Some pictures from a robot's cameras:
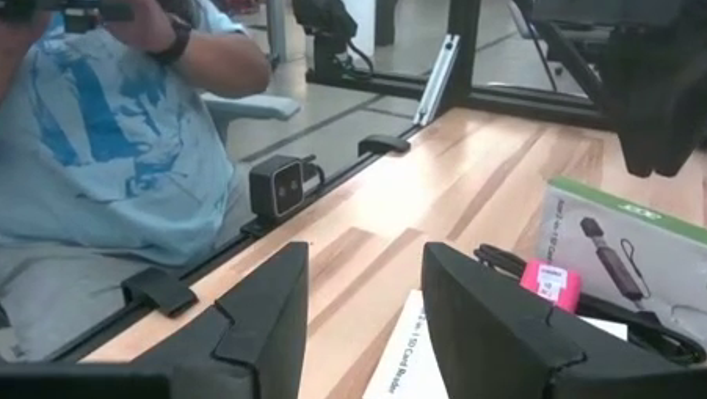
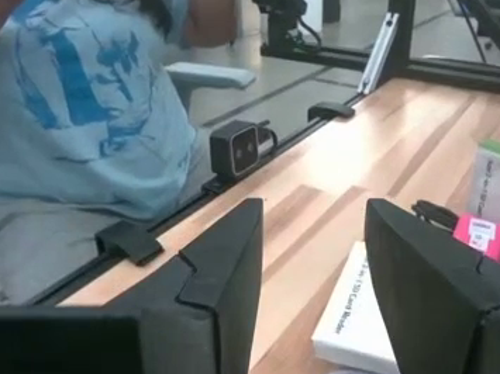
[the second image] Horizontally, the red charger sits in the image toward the right.
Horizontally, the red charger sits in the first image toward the right.
